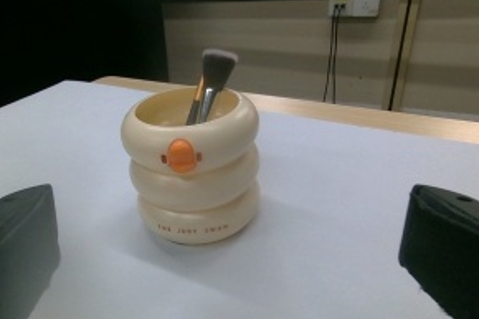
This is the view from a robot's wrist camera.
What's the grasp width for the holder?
9.4 cm
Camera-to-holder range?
23.0 cm
